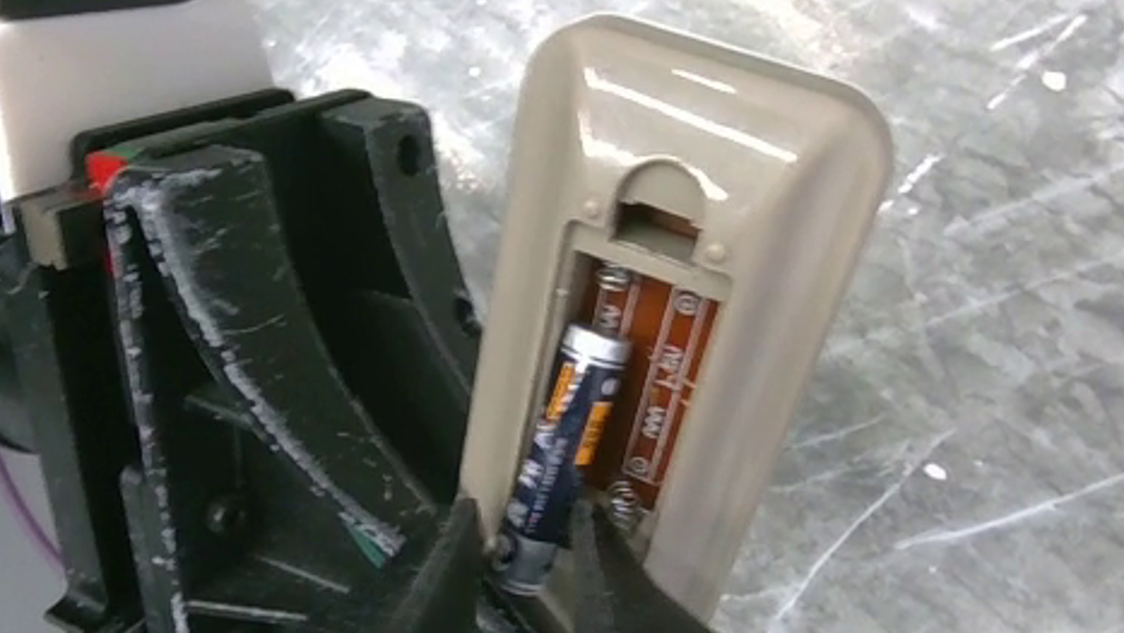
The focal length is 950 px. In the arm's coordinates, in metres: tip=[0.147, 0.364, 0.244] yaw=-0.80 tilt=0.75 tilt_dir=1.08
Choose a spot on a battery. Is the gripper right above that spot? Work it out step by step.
Battery: pixel (593, 359)
Where the gripper would land: (520, 519)
Offset right in the image ≈ 0.016 m
Offset up in the image ≈ 0.028 m
Image right, in the arm's axes = (cos(yaw), sin(yaw)) = (cos(-0.80), sin(-0.80)) = (0.697, -0.717)
Image up, in the arm's axes = (-sin(yaw), cos(yaw)) = (0.717, 0.697)
Move = offset right · image right + offset up · image up = 0.016 · (0.697, -0.717) + 0.028 · (0.717, 0.697) = (0.031, 0.008) m
New position = tip + move = (0.147, 0.364) + (0.031, 0.008) = (0.178, 0.372) m
Distance to move = √(0.031² + 0.008²) = 0.032 m
Lined up (within 0.02 m)? 0.032 ≥ 0.02, so no
